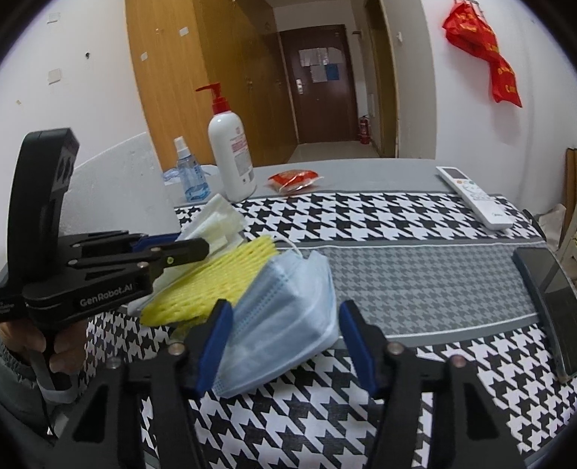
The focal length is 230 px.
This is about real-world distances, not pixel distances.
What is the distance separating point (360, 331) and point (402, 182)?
0.325 meters

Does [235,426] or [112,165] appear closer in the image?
[235,426]

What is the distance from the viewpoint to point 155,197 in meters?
0.267

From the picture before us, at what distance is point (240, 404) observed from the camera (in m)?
0.118

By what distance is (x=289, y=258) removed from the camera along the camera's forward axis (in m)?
0.109

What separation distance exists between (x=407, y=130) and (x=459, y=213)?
1.577 meters

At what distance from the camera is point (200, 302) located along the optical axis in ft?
0.458

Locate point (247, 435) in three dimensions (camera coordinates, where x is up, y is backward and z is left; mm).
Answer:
(-123, -99, 25)

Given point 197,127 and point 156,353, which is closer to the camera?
point 156,353

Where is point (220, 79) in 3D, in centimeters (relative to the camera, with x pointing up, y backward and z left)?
(104.7, -124.0, 44.7)

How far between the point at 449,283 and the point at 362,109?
3.750 metres

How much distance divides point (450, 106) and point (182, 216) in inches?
51.34

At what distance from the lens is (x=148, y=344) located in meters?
0.163

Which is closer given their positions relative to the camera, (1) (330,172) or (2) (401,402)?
(2) (401,402)

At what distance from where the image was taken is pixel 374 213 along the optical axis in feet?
0.908

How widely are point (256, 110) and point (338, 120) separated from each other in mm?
1948

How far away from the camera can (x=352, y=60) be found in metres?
2.674

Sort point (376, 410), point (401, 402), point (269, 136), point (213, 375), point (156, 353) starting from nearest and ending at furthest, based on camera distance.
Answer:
1. point (401, 402)
2. point (213, 375)
3. point (376, 410)
4. point (156, 353)
5. point (269, 136)

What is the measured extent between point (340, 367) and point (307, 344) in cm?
6.1

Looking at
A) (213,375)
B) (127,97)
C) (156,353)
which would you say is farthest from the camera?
(127,97)

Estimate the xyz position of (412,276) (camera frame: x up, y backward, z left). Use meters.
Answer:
(-0.037, -0.183, -0.112)

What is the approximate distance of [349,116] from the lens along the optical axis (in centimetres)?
325.1

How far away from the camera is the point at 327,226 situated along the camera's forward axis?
267mm
